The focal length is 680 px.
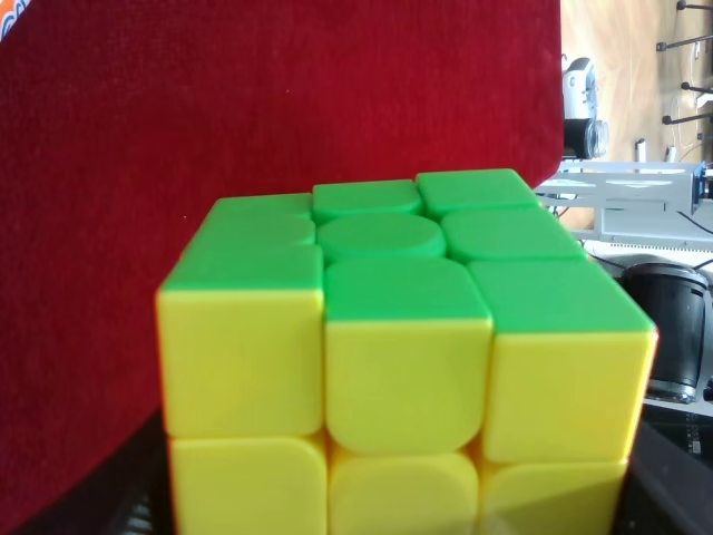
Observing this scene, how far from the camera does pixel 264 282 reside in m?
0.073

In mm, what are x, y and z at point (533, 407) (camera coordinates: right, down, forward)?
(19, 15, 73)

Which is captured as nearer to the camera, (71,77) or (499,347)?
(499,347)

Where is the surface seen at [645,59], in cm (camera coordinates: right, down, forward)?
(155.0, -113.6, 372.7)

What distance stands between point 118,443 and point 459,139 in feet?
1.353

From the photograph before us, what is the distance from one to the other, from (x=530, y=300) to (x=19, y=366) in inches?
11.24

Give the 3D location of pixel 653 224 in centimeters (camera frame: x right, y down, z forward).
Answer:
(51.7, -7.8, 120.8)

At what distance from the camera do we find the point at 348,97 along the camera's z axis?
485 mm

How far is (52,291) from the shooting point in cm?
31.3

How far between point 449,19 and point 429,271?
0.563 m

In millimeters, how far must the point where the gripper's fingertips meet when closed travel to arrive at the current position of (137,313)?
260

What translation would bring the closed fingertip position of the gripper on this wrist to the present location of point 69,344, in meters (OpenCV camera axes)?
(-0.140, 0.008, 0.202)

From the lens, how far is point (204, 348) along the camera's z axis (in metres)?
0.072

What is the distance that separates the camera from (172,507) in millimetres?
82

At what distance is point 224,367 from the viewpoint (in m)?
0.073

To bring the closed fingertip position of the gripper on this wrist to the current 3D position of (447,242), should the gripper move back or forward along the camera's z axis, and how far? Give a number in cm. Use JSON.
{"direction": "back", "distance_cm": 2.8}

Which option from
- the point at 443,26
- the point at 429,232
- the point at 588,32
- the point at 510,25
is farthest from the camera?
the point at 588,32

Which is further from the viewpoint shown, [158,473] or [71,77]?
[71,77]

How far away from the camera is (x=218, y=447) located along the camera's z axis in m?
0.076

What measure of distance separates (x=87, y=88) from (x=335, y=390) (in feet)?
0.957

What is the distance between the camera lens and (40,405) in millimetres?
313

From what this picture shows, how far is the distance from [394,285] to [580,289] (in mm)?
22

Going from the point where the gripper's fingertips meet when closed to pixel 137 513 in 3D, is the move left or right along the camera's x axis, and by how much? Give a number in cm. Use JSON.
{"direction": "left", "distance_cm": 2.7}

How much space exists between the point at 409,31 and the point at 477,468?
0.512 m

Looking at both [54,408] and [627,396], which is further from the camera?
[54,408]

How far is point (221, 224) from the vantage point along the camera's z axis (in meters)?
0.094

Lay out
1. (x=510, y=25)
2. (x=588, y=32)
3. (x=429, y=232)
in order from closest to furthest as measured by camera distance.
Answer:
(x=429, y=232) → (x=510, y=25) → (x=588, y=32)
